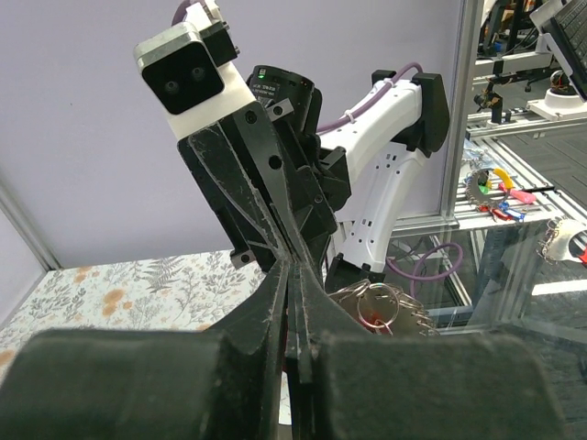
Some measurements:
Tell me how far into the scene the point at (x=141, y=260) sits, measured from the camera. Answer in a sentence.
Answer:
The estimated depth of the point at (x=141, y=260) from the camera is 34.9 in.
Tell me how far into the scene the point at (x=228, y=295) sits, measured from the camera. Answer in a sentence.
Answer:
The estimated depth of the point at (x=228, y=295) from the camera is 29.3 in.
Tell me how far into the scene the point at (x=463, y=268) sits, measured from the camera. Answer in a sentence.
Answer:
The estimated depth of the point at (x=463, y=268) from the camera is 29.0 in.
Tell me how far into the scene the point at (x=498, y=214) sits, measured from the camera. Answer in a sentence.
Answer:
The estimated depth of the point at (x=498, y=214) from the camera is 32.9 in.
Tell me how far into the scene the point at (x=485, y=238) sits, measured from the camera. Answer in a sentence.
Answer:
The estimated depth of the point at (x=485, y=238) from the camera is 31.2 in.
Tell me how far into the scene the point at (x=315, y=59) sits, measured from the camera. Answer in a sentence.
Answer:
The estimated depth of the point at (x=315, y=59) from the camera is 26.6 in.
